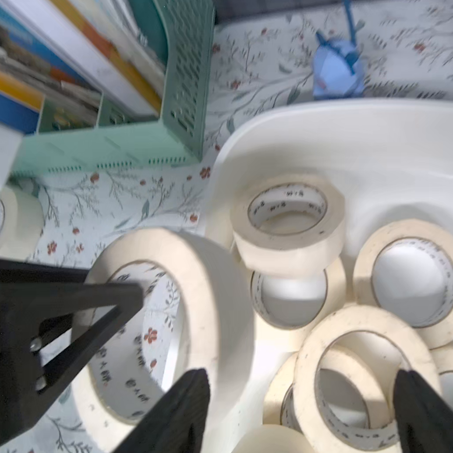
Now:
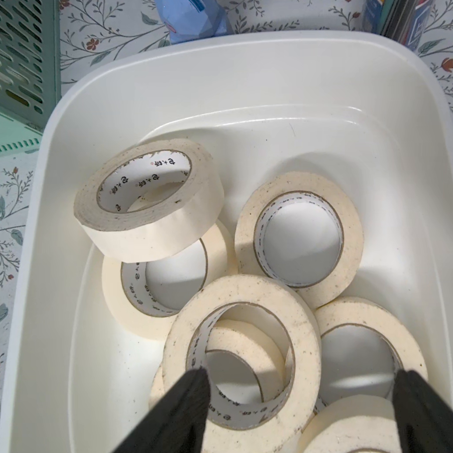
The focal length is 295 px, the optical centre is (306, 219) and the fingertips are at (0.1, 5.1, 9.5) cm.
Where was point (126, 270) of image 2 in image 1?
[254, 282]
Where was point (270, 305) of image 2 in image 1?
[397, 339]
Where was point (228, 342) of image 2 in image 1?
[340, 365]
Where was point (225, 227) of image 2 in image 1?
[343, 259]
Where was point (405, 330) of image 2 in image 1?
out of view
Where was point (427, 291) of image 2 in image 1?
out of view
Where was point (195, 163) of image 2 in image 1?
[330, 200]
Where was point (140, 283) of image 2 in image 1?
[259, 295]
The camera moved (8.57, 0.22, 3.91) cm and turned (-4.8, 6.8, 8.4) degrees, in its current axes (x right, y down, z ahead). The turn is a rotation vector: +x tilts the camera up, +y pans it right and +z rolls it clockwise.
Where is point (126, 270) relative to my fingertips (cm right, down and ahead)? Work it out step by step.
Match in image 1: (254, 282)
Lens distortion: small
With the camera's turn undone = (254, 282) rotated by (4.8, -6.8, -8.4) degrees = (226, 267)
Disparity in x = 226 - 126 = 100 px
Pixels from centre = 226 - 306 = -80 px
Depth = (focal length * move right - pixels from centre * move ahead) / disparity = (295 * 8.57 - (-80) * 3.91) / 100 = (2528.15 - (-312.8)) / 100 = 2840.95 / 100 = 28.4 cm
Right of the camera ~ -17.3 cm
Down from the camera ~ 4.6 cm
From the fingertips = (right, down, depth) - fingertips = (-17.3, 4.6, 28.4) - (0.1, 5.1, 9.5) = (-17.4, -0.5, 18.9) cm
If I closed now, would that point be between the fingertips? no
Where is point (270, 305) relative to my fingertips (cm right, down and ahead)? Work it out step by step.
Match in image 1: (397, 339)
Lens distortion: small
With the camera's turn undone = (397, 339) rotated by (4.8, -6.8, -8.4) degrees = (372, 297)
Disparity in x = 372 - 270 = 102 px
Pixels from centre = 372 - 306 = 66 px
Depth = (focal length * move right - pixels from centre * move ahead) / disparity = (295 * 8.57 - 66 * 3.91) / 102 = (2528.15 - 258.06) / 102 = 2270.09 / 102 = 22.3 cm
Right of the camera ~ -2.7 cm
Down from the camera ~ 6.1 cm
From the fingertips = (right, down, depth) - fingertips = (-2.7, 6.1, 22.3) - (0.1, 5.1, 9.5) = (-2.8, 1.0, 12.8) cm
If I closed now, would that point be between the fingertips? no
